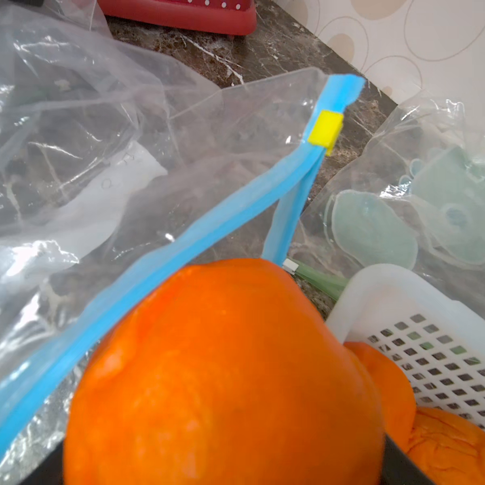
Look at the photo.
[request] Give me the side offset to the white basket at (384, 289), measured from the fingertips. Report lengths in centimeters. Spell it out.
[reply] right: eleven centimetres
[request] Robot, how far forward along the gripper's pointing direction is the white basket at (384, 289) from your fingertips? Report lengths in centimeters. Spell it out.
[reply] ten centimetres
